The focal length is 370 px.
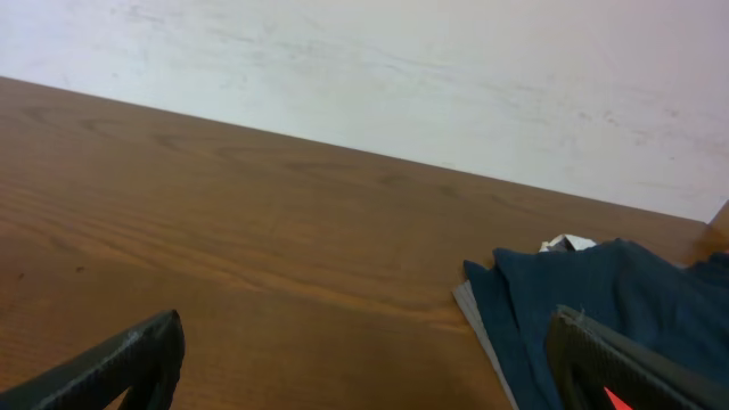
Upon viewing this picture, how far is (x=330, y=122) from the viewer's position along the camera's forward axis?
0.593m

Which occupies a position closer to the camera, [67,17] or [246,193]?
[246,193]

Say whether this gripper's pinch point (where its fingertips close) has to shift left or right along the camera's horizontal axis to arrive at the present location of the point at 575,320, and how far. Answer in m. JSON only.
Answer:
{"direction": "right", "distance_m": 0.049}

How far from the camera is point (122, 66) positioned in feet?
1.927

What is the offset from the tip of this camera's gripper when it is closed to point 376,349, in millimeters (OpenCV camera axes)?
(12, 79, 195)

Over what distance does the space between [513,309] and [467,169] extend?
0.322 m

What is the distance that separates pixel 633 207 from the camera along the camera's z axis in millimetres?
605

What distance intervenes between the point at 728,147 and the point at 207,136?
77.3cm

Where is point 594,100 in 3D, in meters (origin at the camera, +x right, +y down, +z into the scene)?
(0.337, -0.148, 0.530)

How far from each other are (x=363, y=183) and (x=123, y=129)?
35.6 cm

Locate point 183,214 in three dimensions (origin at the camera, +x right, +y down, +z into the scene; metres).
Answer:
(-0.187, 0.012, 0.389)

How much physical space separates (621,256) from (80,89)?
81.0 centimetres

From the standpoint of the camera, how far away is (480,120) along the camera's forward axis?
1.847 feet

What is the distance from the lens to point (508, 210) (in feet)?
1.718

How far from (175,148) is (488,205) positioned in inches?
17.47

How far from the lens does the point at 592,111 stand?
0.537 meters

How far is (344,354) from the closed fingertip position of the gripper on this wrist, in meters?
0.203

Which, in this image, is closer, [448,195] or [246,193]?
[246,193]

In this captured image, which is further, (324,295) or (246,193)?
(246,193)

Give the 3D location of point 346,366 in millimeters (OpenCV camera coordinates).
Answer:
(-11, 120, 273)

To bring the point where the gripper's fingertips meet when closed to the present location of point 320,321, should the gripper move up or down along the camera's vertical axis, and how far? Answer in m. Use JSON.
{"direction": "down", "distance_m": 0.062}

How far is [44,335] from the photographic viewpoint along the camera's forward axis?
0.825 ft

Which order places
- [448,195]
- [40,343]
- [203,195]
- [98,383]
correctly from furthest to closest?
[448,195], [203,195], [40,343], [98,383]

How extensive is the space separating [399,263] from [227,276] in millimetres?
168

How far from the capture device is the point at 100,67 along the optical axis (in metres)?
0.593

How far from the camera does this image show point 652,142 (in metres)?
0.549

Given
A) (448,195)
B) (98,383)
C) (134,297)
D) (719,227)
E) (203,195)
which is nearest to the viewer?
(98,383)
